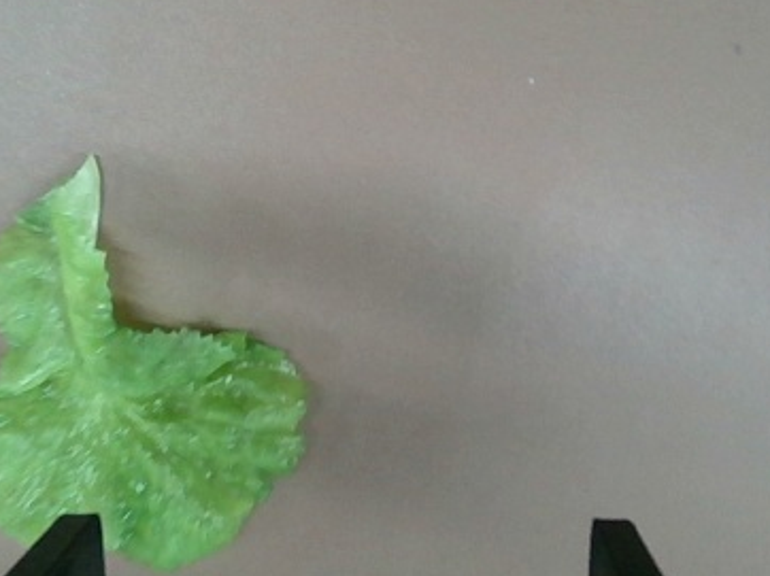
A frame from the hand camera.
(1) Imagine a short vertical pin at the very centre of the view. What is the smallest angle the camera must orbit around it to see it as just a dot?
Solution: 17 deg
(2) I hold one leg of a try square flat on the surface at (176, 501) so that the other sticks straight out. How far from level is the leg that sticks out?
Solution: 85 deg
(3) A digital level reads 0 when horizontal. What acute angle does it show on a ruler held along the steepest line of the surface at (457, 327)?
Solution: 0 deg
